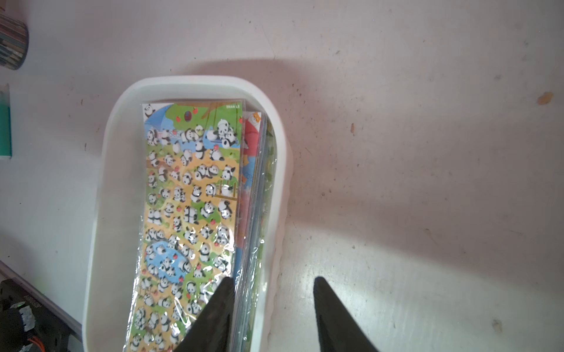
quick check: the storage box at pixel [121, 195] left or right of the tool tip
Answer: Left, no doubt.
find the forward offset of the stickers at pixel [189, 195] from the fingertips along the tool axis
Answer: 8.4 cm ahead.
Question for the scene: gripper goes 7.3 cm ahead in its facing direction — is the storage box at pixel [121, 195] still beyond it?
Answer: yes
With respect to the gripper, is the stickers at pixel [189, 195] located on the left or on the right?
Answer: That's left.
